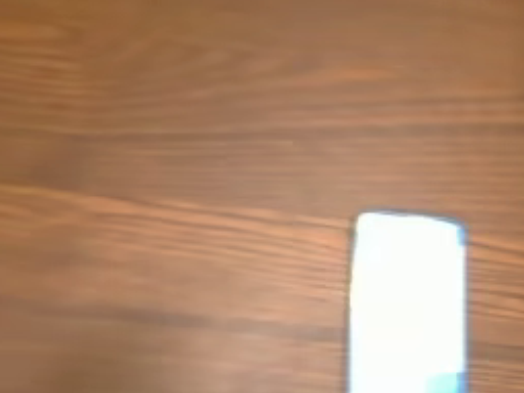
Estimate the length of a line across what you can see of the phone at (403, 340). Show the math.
Actual span ≈ 8.0 cm
Edges: (348, 340), (465, 340)
Span in pixels = 465 - 348 = 117 px
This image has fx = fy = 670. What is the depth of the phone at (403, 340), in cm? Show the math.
Depth = focal length × actual span / span in pixels = 670 × 8.0 / 117 = 45.8 cm
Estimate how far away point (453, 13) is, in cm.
54.7
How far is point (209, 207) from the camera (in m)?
0.46
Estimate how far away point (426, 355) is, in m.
0.44
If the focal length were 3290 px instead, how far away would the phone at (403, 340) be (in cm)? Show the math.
Depth = focal length × actual span / span in pixels = 3290 × 8.0 / 117 = 225.0 cm
